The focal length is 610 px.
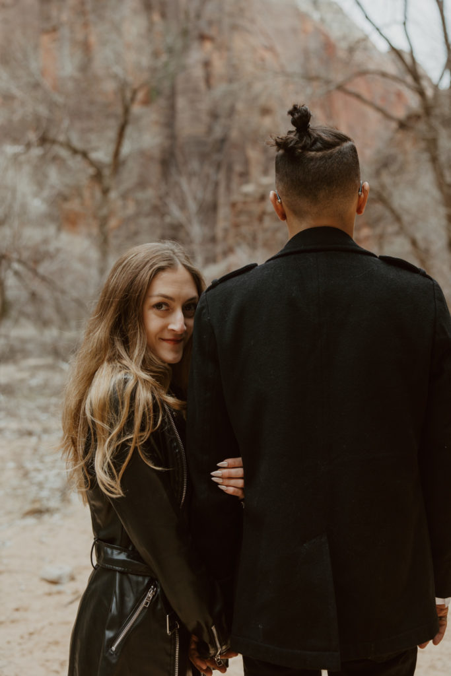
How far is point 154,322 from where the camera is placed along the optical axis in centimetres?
205

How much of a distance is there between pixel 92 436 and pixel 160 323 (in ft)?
1.44

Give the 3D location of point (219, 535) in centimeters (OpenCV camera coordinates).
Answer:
(-2, 55, 172)

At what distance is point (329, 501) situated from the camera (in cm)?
152

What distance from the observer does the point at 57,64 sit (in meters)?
26.8

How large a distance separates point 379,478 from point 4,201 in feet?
34.2

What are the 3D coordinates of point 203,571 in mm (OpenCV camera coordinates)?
(-61, 655, 1715)

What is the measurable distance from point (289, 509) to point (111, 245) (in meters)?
18.4

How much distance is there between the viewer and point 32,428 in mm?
8805

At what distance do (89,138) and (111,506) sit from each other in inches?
887

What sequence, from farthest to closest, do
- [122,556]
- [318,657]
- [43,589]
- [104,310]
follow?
[43,589]
[104,310]
[122,556]
[318,657]

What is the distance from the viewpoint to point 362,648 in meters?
1.51

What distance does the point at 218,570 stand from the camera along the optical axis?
1.77m

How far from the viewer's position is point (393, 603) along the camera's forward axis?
1517 millimetres

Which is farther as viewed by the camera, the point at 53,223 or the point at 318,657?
the point at 53,223

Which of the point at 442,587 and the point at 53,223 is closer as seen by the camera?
the point at 442,587

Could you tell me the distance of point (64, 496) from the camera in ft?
20.2

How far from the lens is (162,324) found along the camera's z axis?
80.9 inches

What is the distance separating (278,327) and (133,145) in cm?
2064

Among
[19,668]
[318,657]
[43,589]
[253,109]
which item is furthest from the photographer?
[253,109]

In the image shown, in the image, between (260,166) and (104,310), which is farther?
(260,166)

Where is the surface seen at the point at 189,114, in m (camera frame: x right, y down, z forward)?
(-1.54, -9.45, 25.83)

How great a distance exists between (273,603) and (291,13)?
32474 millimetres
